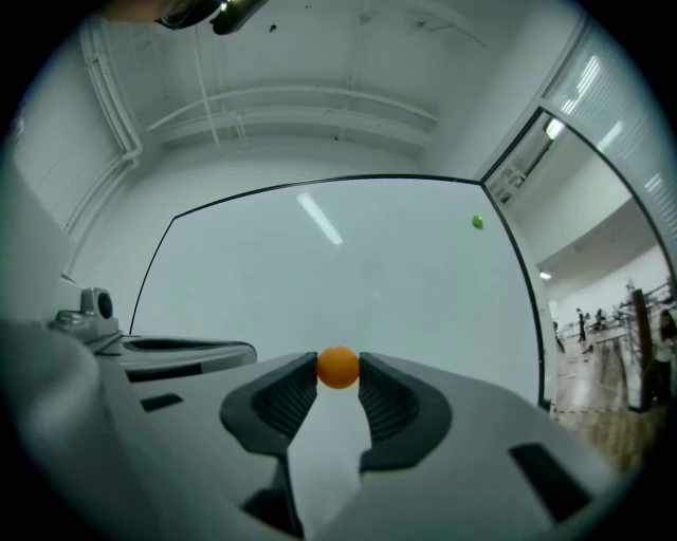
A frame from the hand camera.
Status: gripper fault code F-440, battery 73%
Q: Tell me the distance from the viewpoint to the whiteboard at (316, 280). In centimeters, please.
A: 28.9 cm
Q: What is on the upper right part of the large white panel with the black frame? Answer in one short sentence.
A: A small round green object is on the upper right part of the panel.
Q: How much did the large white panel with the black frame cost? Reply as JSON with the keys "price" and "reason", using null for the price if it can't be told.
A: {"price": null, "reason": "The photo does not show what the panel cost."}
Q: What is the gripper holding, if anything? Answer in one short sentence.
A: The gripper is holding a small orange ball-shaped object between its two black fingers.
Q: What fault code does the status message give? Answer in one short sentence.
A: The status message gives fault code F-440.
